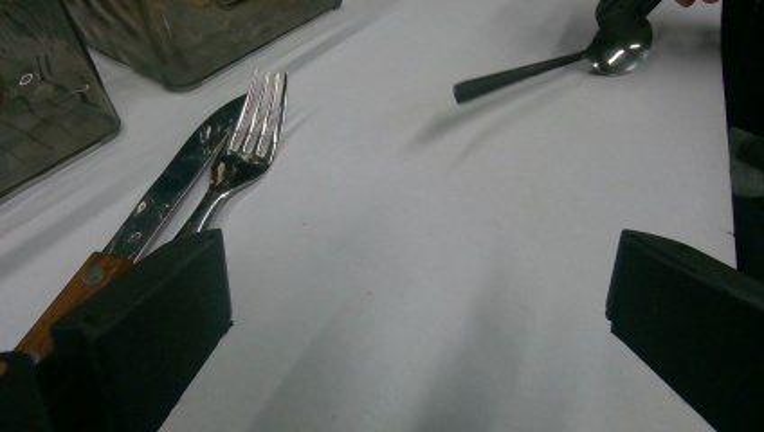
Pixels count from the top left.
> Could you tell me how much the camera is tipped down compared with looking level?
~51 deg
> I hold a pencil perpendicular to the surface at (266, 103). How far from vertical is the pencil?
~4 deg
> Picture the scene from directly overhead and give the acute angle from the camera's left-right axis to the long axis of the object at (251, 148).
~86 deg
